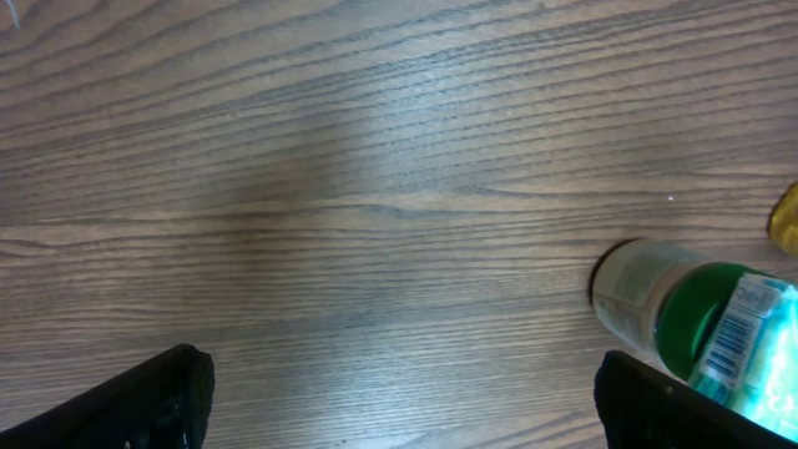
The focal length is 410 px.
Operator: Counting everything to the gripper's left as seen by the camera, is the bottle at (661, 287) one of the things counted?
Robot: no
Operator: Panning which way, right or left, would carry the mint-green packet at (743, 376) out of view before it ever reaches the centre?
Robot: left
